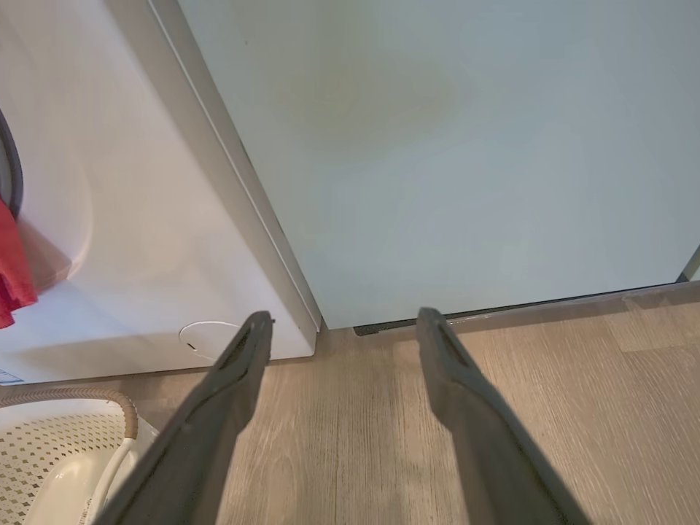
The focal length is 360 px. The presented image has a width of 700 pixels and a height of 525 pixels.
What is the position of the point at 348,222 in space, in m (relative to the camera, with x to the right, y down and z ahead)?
(0.000, -0.036, 0.319)

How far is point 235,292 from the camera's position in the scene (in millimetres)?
385

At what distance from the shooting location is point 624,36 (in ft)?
0.706

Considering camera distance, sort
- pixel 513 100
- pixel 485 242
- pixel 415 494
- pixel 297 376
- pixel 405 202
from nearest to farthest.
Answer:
pixel 513 100
pixel 405 202
pixel 485 242
pixel 415 494
pixel 297 376

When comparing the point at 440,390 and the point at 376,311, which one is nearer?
the point at 440,390

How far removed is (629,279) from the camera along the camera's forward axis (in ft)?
1.287

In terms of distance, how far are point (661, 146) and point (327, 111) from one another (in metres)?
0.261

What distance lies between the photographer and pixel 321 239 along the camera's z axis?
33.5cm

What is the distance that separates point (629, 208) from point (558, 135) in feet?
0.394

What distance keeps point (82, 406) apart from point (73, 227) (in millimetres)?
219

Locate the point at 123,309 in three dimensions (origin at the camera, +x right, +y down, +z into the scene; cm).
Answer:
(-26.8, 5.6, 40.9)

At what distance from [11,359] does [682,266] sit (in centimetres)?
91.0

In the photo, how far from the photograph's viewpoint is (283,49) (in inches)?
8.46

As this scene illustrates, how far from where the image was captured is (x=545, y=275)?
38.3 cm

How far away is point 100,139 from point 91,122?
0.013m

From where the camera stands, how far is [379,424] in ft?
1.443

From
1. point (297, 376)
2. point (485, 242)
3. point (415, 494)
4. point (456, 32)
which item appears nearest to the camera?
point (456, 32)

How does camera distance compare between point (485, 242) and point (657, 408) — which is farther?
point (657, 408)

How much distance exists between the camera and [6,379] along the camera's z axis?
1.904ft

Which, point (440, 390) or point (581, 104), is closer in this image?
point (440, 390)

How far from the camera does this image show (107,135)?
24.6 centimetres

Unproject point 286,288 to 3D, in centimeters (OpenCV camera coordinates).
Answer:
(-7.2, 3.0, 40.7)

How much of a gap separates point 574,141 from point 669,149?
82 millimetres
